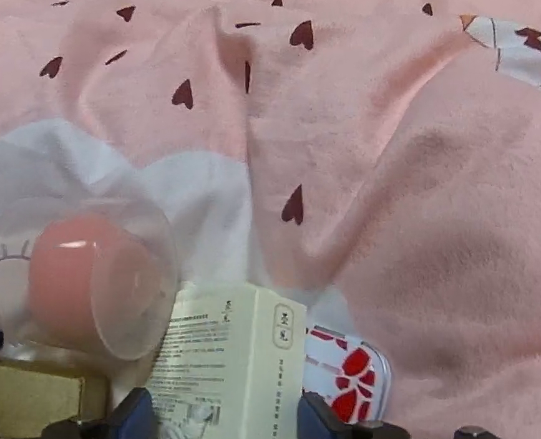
Question: the pink sponge vs point [489, 354], which is further away
Answer: the pink sponge

Question: Locate the pink bedspread with one point.
Answer: [483, 182]

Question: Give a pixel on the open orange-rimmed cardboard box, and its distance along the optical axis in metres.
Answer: The camera can't see the open orange-rimmed cardboard box from here.

Question: How much distance lies between point [132, 123] and point [430, 405], point to point (metres)?
Answer: 0.158 m

Question: The white printed carton — depth (metres)?
Answer: 0.141 m

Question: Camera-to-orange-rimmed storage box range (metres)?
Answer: This photo doesn't show any orange-rimmed storage box.

